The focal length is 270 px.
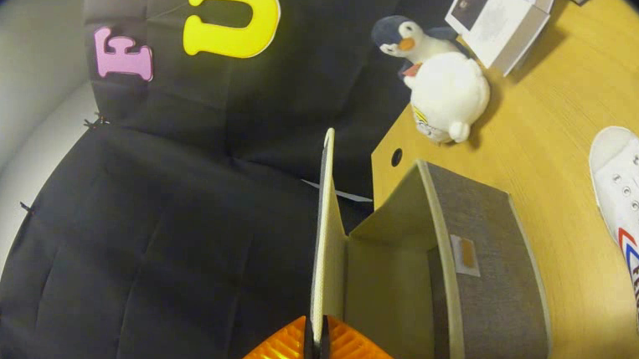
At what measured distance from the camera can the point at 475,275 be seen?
7.57 inches

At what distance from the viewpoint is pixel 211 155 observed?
3.539ft

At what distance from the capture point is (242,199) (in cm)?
100.6

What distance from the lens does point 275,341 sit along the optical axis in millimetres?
100

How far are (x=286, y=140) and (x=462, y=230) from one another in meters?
0.889

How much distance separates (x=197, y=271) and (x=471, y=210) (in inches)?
31.97

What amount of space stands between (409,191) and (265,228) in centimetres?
74.5

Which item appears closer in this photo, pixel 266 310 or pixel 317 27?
pixel 317 27

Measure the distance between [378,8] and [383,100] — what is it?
34.9cm

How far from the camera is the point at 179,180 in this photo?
37.55 inches

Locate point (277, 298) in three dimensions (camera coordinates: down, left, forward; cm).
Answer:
(44.3, 13.8, 81.5)

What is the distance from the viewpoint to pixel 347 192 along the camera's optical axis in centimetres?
124.9

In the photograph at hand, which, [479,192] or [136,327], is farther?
[136,327]

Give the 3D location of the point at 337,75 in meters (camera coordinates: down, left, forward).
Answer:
(-0.370, -0.057, 0.795)

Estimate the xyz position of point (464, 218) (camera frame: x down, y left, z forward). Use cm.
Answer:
(4.0, -14.2, 24.0)

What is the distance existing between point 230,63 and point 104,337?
1.070 metres

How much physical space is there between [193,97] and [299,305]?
0.933m

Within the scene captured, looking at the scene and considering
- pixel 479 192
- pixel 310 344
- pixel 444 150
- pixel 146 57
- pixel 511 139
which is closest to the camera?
pixel 310 344

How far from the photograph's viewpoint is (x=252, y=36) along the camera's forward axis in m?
0.704

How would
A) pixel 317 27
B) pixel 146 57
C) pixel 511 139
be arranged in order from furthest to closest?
pixel 146 57 → pixel 317 27 → pixel 511 139

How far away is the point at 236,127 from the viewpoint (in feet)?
3.335

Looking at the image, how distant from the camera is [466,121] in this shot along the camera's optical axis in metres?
0.415
